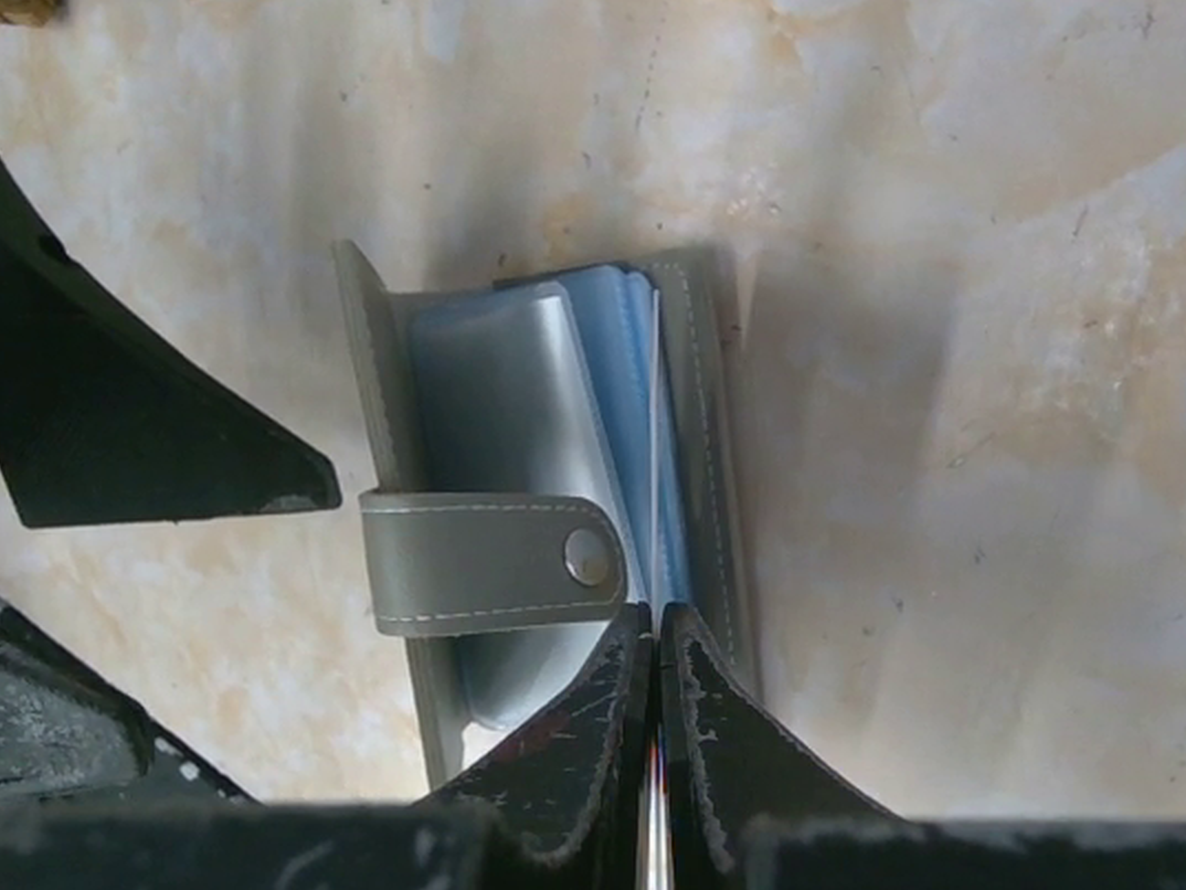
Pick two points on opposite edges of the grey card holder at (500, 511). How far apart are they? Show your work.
Physical size ≈ 6.9 cm
Opposite edges: (364, 518), (731, 481)
Apparent size = √((731 − 364)² + (518 − 481)²) = 369 px
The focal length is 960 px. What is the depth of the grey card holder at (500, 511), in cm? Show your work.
Distance = focal length × physical size / apparent size = 960 × 6.9 / 369 = 18.0 cm
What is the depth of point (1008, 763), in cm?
17.0
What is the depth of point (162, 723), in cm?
34.8
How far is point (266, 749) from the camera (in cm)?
31.1
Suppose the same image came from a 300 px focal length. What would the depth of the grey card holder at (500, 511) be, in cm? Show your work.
Distance = focal length × physical size / apparent size = 300 × 6.9 / 369 = 5.6 cm
